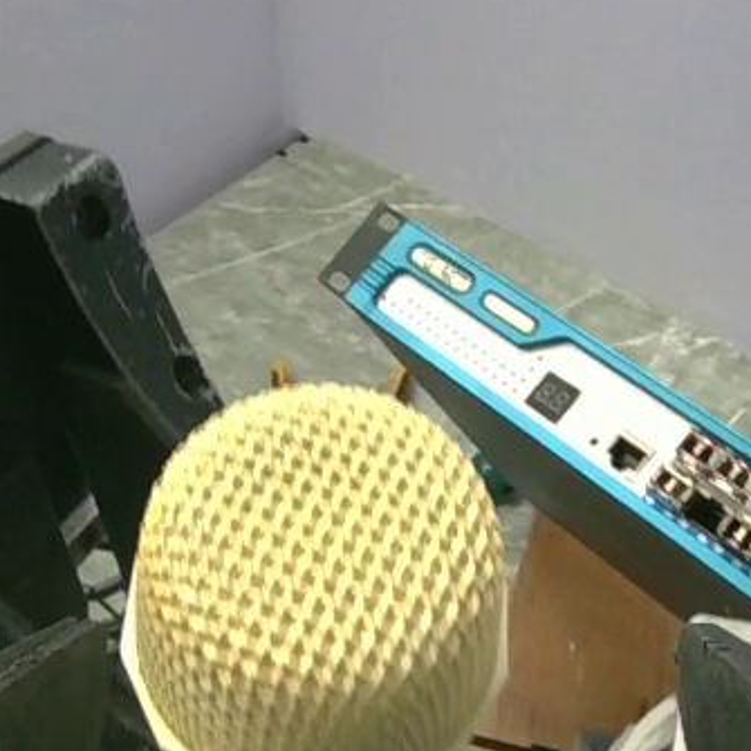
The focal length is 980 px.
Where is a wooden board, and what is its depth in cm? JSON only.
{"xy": [592, 635], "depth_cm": 60.1}
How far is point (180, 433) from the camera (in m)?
0.17
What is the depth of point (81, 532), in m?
0.21
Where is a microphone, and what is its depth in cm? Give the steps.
Position in the image: (317, 662)
Opposite edges: (154, 494), (483, 711)
Span in pixels = √((483 − 154)² + (711 − 494)²) = 394 px
Physical span ≈ 5.3 cm
Depth = focal length × physical span ÷ span in pixels = 980 × 5.3 ÷ 394 = 13.2 cm
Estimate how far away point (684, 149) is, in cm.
68.5
